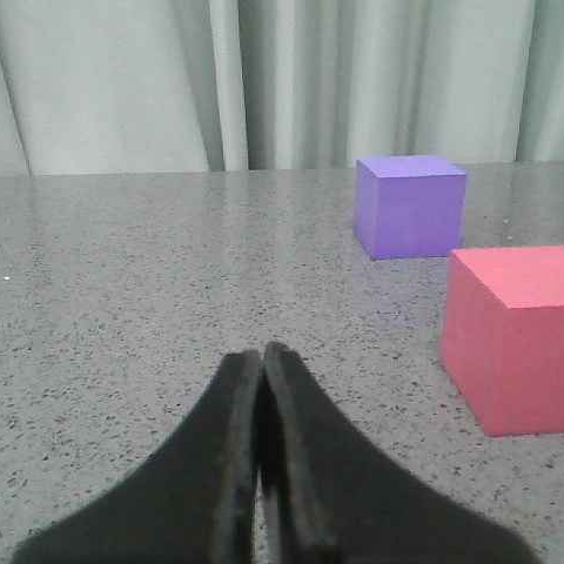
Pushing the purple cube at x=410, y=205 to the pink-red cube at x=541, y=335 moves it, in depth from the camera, closer
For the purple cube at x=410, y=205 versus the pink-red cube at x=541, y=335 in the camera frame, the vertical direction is up.
